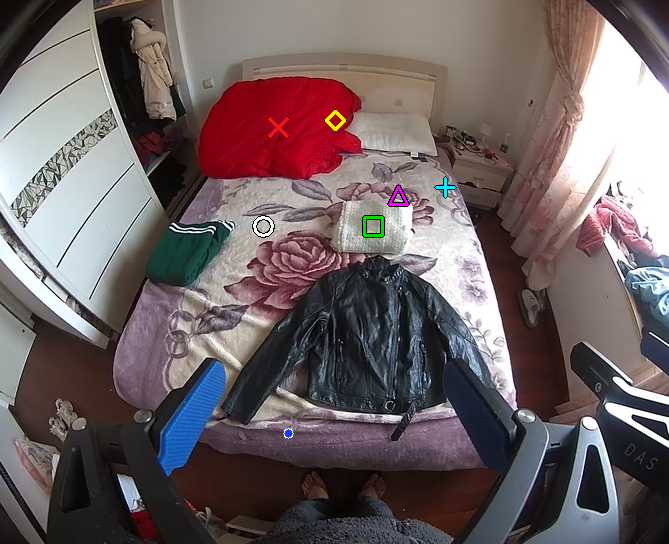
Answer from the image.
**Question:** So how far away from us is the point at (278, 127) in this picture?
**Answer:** About 125.9 centimeters from the camera.

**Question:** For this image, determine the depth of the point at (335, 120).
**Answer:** Roughly 136.9 centimeters.

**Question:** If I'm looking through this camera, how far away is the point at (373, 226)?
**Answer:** Approximately 98.3 centimeters.

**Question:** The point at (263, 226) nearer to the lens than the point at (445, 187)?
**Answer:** Yes.

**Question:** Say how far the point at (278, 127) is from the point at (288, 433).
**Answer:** Around 139.2 centimeters, point to point.

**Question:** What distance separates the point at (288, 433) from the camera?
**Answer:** It's roughly 63.1 centimeters from the lens.

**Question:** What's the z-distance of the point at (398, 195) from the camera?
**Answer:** That's 124.5 centimeters.

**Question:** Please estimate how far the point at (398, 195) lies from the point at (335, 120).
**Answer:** I get 60.8 centimeters.

